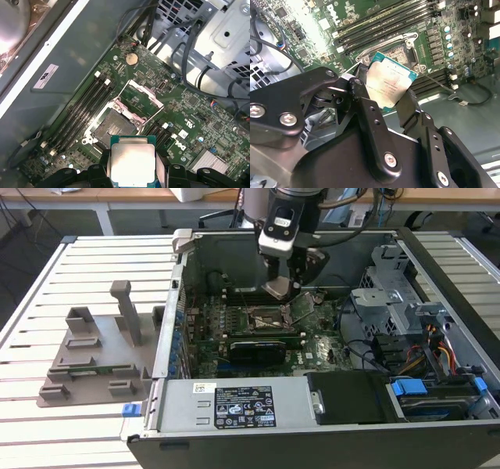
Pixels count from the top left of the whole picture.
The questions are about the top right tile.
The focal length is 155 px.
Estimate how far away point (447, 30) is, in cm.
22.5
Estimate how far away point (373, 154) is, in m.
0.064
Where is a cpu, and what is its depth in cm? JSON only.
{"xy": [390, 80], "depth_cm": 14.6}
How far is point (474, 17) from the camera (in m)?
0.225
